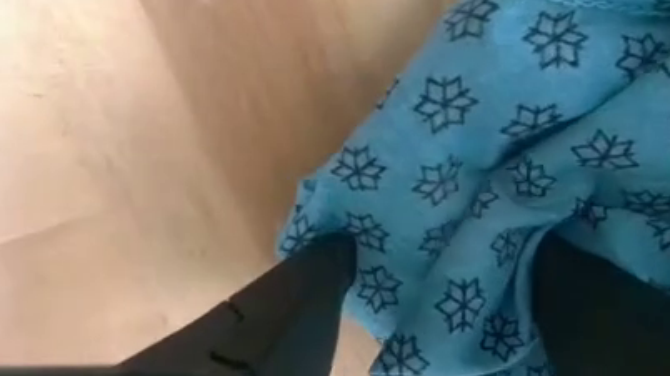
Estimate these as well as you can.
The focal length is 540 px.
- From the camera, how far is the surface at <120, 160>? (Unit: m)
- 0.093 m
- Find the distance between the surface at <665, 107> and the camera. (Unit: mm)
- 77 mm
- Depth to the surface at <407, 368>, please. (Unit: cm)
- 9.9 cm
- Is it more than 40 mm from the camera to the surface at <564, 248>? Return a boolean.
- true
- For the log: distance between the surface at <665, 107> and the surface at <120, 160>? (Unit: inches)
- 3.5 in
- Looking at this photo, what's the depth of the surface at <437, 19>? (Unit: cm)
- 9.4 cm
